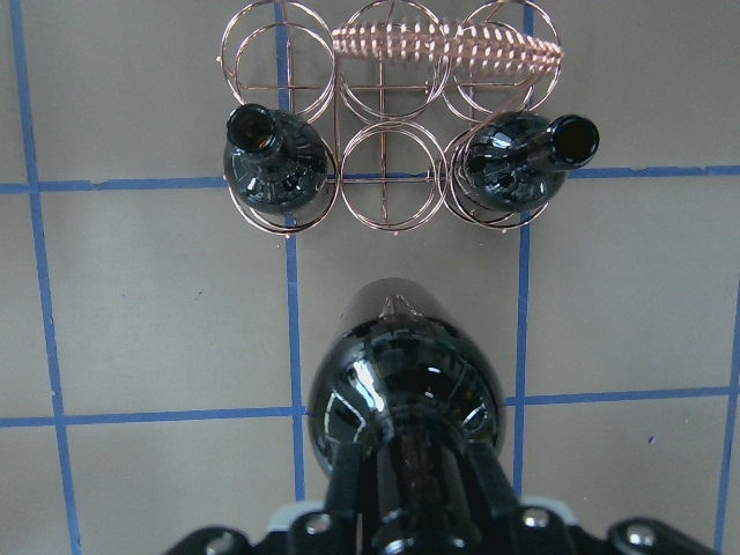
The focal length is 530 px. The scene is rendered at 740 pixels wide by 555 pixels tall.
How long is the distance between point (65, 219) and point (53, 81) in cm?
12.9

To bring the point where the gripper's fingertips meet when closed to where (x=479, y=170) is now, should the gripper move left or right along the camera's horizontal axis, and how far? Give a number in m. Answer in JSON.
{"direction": "right", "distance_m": 0.062}

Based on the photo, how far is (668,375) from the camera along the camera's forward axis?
58.3 centimetres

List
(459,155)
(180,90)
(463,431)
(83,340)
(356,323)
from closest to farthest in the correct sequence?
(463,431), (356,323), (459,155), (180,90), (83,340)

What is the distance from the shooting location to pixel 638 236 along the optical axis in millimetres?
556

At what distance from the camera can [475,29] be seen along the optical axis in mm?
206

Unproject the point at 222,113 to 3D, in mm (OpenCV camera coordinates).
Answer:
(-148, -154, 513)

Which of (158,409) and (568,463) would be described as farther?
(568,463)

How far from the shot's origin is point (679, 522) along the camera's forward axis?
612mm

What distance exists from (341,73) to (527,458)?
1.479 feet

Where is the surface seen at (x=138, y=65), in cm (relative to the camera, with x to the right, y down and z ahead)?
(-22.5, -19.7, 50.2)

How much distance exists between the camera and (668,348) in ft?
1.895

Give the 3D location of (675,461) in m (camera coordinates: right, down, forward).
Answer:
(0.337, 0.212, 0.600)

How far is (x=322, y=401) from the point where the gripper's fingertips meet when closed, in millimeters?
40

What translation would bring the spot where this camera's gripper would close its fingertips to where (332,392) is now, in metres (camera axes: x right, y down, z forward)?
(-0.025, -0.021, 0.017)

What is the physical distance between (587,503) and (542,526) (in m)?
0.572

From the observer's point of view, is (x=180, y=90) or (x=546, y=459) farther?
(x=546, y=459)

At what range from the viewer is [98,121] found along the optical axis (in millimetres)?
508

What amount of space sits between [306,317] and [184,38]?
291 millimetres

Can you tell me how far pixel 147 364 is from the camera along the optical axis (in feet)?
1.799

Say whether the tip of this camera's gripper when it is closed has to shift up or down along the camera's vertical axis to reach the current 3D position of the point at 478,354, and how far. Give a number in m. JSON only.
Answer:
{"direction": "up", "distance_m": 0.032}

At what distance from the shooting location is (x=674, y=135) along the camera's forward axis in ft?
1.777

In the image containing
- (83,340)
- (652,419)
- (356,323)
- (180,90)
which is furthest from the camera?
(652,419)

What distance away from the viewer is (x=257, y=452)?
0.570m

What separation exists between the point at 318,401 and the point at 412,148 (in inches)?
15.25

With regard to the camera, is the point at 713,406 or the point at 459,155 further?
the point at 713,406

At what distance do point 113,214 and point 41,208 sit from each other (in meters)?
0.069
